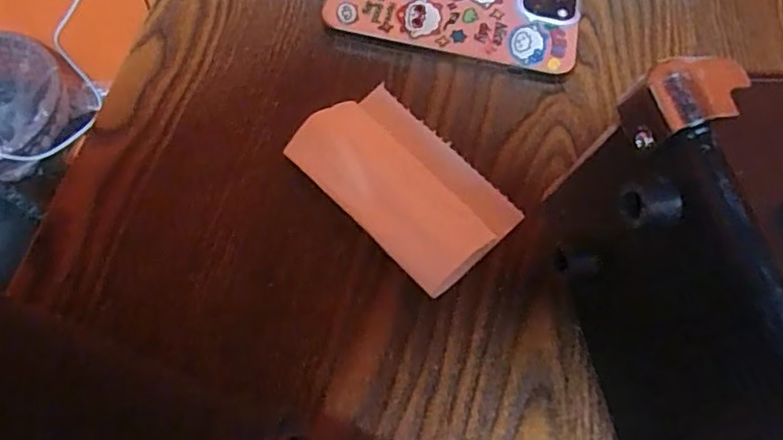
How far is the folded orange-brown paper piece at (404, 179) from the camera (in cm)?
30.1
